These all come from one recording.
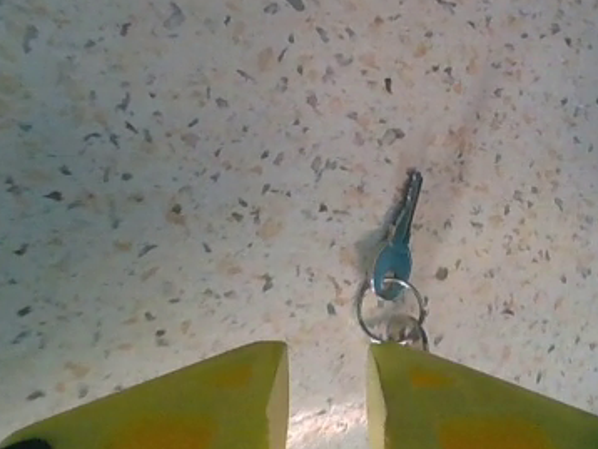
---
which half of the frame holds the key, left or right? right
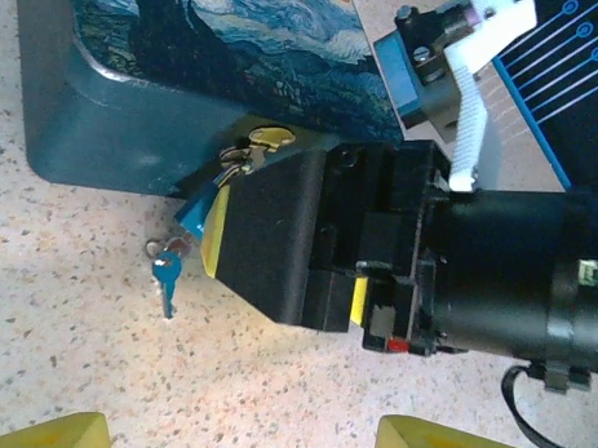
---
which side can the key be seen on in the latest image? left
